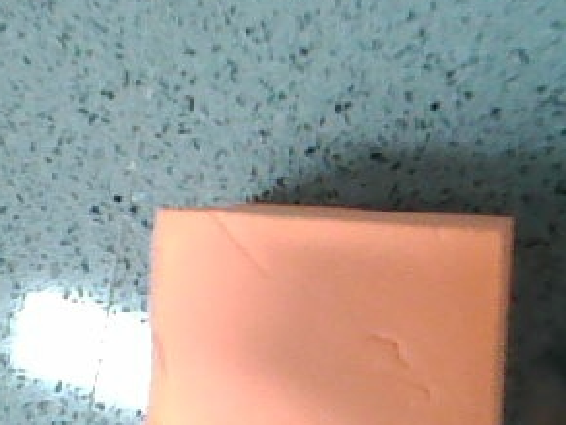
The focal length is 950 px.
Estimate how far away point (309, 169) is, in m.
0.225
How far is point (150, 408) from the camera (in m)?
0.171
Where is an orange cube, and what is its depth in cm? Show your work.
Pixel: (328, 381)
Opposite edges: (151, 384), (501, 404)
Apparent span = √((501 - 151)² + (404 - 384)²) = 351 px
Real span ≈ 6.0 cm
Depth = focal length · real span / apparent span = 950 · 6.0 / 351 = 16.2 cm
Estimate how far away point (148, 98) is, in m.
0.237
